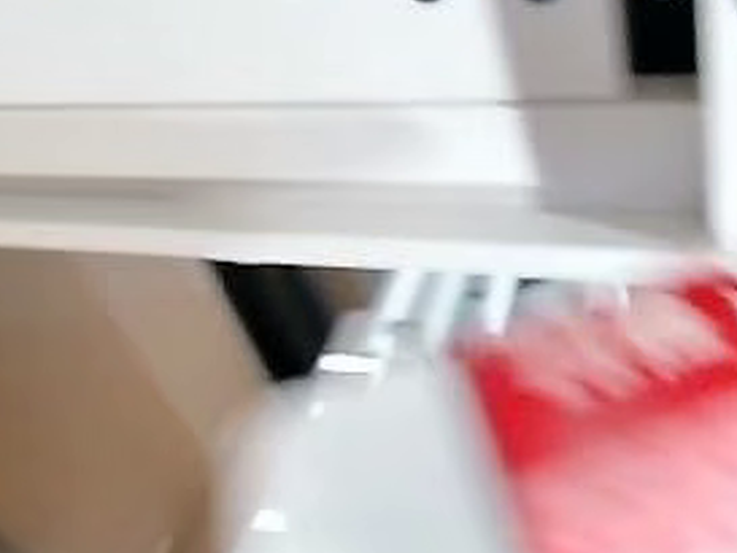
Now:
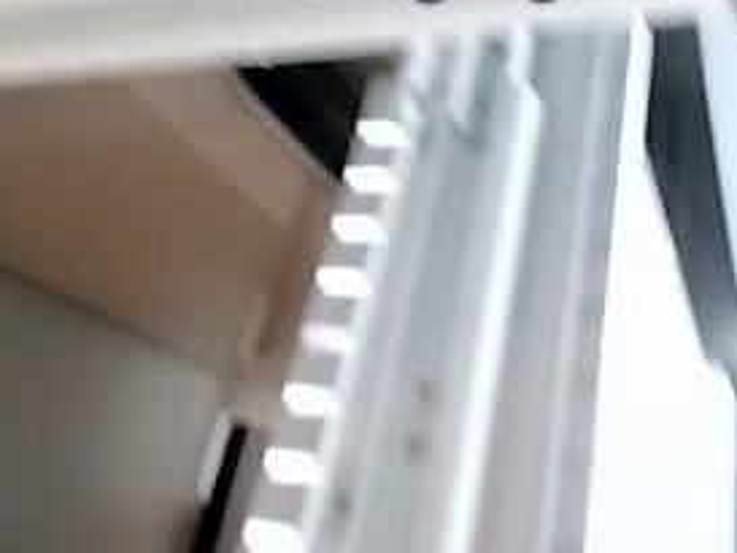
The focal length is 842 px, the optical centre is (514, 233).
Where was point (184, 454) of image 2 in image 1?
out of view
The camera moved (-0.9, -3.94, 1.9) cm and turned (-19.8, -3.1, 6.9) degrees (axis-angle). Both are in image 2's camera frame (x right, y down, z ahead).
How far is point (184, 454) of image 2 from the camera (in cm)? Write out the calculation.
Same point in image 1: out of view, so can't triangulate
Depth ≈ 111.0 cm
